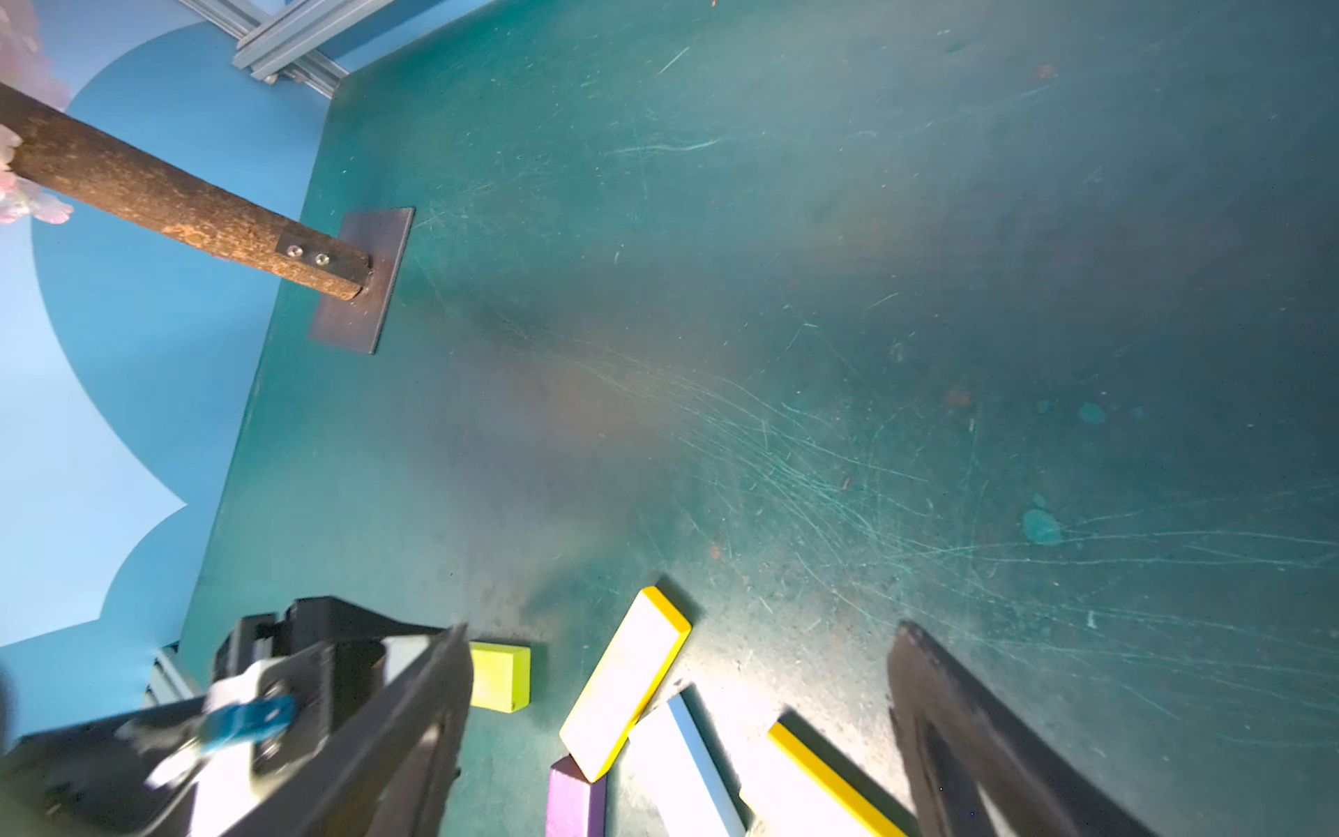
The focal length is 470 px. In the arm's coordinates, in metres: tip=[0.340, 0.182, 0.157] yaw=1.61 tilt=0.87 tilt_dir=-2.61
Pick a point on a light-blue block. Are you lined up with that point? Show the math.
Light-blue block: pixel (676, 768)
Spot straight below the gripper: (825, 599)
Gap right in the image ≈ -0.075 m
Gap up in the image ≈ -0.075 m
Image right, in the arm's axes = (cos(yaw), sin(yaw)) = (cos(1.61), sin(1.61)) = (-0.039, 0.999)
Image up, in the arm's axes = (-sin(yaw), cos(yaw)) = (-0.999, -0.039)
Move = gap right · image right + gap up · image up = -0.075 · (-0.039, 0.999) + (-0.075) · (-0.999, -0.039) = (0.078, -0.072) m
Goal = tip + move = (0.340, 0.182) + (0.078, -0.072) = (0.418, 0.110) m
Length of the move = √(0.078² + (-0.072)²) = 0.106 m
Lined up (within 0.02 m)? 0.106 ≥ 0.02, so no
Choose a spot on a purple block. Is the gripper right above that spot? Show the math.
Purple block: pixel (574, 797)
Spot straight below the gripper: (825, 599)
Gap right in the image ≈ -0.136 m
Gap up in the image ≈ -0.099 m
Image right, in the arm's axes = (cos(yaw), sin(yaw)) = (cos(1.61), sin(1.61)) = (-0.039, 0.999)
Image up, in the arm's axes = (-sin(yaw), cos(yaw)) = (-0.999, -0.039)
Move = gap right · image right + gap up · image up = -0.136 · (-0.039, 0.999) + (-0.099) · (-0.999, -0.039) = (0.104, -0.132) m
Goal = tip + move = (0.340, 0.182) + (0.104, -0.132) = (0.444, 0.050) m
Length of the move = √(0.104² + (-0.132)²) = 0.168 m
Lined up (within 0.02 m)? 0.168 ≥ 0.02, so no
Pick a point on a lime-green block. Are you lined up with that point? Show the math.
Lime-green block: pixel (499, 660)
Spot straight below the gripper: (825, 599)
Gap right in the image ≈ -0.195 m
Gap up in the image ≈ -0.042 m
Image right, in the arm's axes = (cos(yaw), sin(yaw)) = (cos(1.61), sin(1.61)) = (-0.039, 0.999)
Image up, in the arm's axes = (-sin(yaw), cos(yaw)) = (-0.999, -0.039)
Move = gap right · image right + gap up · image up = -0.195 · (-0.039, 0.999) + (-0.042) · (-0.999, -0.039) = (0.050, -0.193) m
Goal = tip + move = (0.340, 0.182) + (0.050, -0.193) = (0.390, -0.011) m
Length of the move = √(0.050² + (-0.193)²) = 0.199 m
Lined up (within 0.02 m)? 0.199 ≥ 0.02, so no
